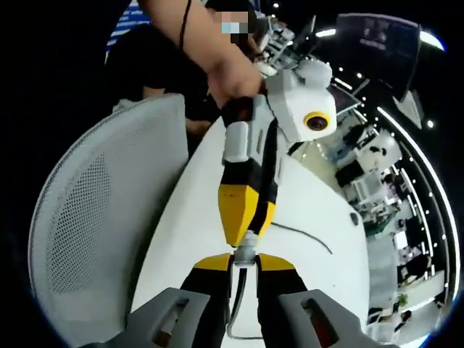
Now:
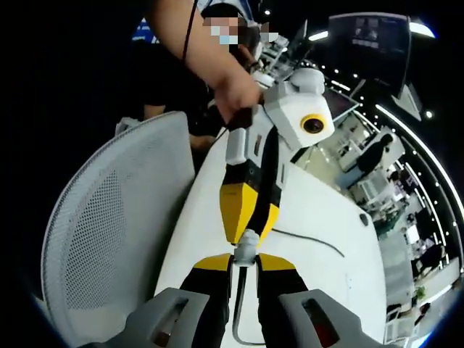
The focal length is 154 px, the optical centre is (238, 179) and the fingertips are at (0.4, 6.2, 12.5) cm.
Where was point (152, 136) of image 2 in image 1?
[147, 117]
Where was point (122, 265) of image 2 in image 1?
[106, 248]
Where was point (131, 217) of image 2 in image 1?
[118, 200]
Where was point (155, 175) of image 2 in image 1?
[147, 157]
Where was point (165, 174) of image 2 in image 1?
[157, 157]
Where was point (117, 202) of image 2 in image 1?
[104, 184]
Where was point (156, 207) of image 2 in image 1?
[145, 190]
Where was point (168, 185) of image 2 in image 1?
[160, 168]
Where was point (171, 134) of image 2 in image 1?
[167, 116]
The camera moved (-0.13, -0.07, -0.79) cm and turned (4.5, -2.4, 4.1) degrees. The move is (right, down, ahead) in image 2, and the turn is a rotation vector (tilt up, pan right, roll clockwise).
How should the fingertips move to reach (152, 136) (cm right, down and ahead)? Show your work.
In image 1: (147, 117)
Lens distortion: too large to triangulate
Estimated depth ≈ 20.7 cm
Right of the camera ≈ -13.5 cm
Down from the camera ≈ -6.7 cm
From the fingertips = (right, down, depth) - fingertips = (-13.5, -6.7, 20.7) - (0.4, 6.2, 12.5) = (-13.9, -12.9, 8.2) cm
Between the fingers? no
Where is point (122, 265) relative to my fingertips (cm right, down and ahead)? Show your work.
In image 1: (106, 248)
Lens distortion: too large to triangulate
Estimated depth ≈ 16.1 cm
Right of the camera ≈ -18.5 cm
Down from the camera ≈ 13.6 cm
From the fingertips = (right, down, depth) - fingertips = (-18.5, 13.6, 16.1) - (0.4, 6.2, 12.5) = (-18.9, 7.4, 3.6) cm
Between the fingers? no
